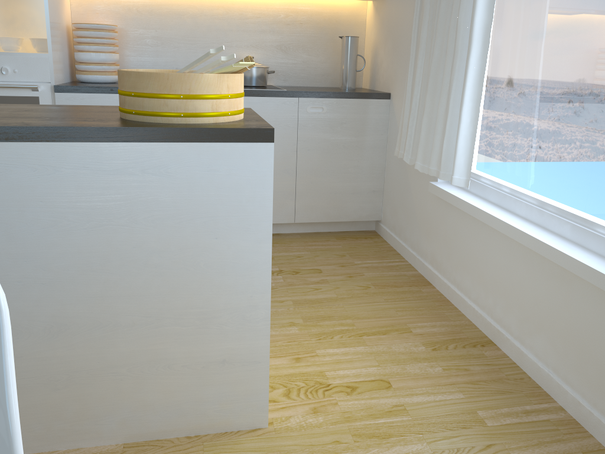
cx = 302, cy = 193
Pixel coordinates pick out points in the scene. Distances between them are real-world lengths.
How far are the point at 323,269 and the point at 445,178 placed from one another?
35.5 inches

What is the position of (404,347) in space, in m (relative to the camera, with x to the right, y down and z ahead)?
(0.42, 0.63, 2.16)

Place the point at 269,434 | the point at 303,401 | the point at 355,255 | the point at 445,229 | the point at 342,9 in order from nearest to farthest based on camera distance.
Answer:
1. the point at 269,434
2. the point at 303,401
3. the point at 445,229
4. the point at 355,255
5. the point at 342,9

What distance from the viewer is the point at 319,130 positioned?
10.8 ft

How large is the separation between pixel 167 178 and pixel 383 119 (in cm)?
221

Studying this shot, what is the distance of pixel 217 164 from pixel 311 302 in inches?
50.7

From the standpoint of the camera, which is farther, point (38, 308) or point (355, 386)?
point (355, 386)

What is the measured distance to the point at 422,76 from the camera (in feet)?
8.84

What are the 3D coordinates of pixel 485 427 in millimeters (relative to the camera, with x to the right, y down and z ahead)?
(592, 756, 1693)

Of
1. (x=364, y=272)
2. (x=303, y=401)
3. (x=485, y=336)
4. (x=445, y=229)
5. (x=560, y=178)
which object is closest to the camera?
(x=303, y=401)

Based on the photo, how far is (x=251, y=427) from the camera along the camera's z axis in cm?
165

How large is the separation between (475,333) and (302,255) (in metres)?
1.16

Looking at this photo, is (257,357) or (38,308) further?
(257,357)

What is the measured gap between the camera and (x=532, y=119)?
2100 mm

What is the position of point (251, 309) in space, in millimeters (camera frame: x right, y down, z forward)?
(-151, 341, 1546)

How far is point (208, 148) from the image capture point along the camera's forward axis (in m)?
1.40

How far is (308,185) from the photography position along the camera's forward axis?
133 inches

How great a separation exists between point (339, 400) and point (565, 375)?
786mm

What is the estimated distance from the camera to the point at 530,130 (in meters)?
2.12

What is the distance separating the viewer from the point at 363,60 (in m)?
3.85

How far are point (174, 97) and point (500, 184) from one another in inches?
59.7

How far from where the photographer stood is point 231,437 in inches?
63.4

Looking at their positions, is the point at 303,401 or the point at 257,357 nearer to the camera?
the point at 257,357
